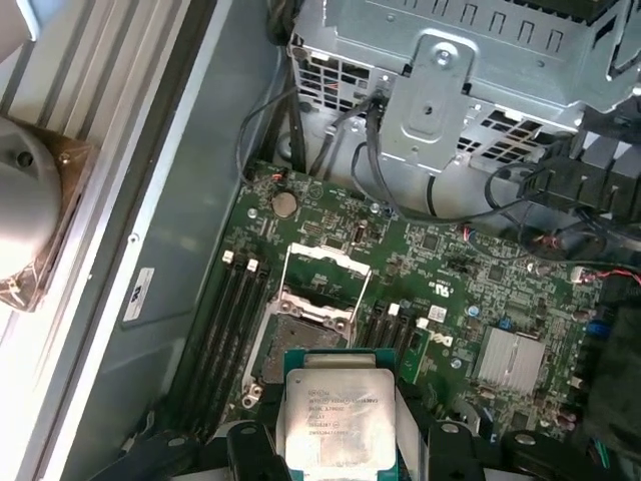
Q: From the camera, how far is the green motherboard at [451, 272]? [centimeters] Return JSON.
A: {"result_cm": 32.2}
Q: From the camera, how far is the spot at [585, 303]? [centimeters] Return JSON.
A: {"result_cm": 31.8}
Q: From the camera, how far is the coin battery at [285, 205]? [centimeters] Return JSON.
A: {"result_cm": 32.3}
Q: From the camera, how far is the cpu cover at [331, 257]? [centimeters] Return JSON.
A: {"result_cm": 32.5}
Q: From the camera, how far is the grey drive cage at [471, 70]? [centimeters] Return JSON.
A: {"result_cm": 25.1}
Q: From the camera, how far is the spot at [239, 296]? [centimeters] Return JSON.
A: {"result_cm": 32.4}
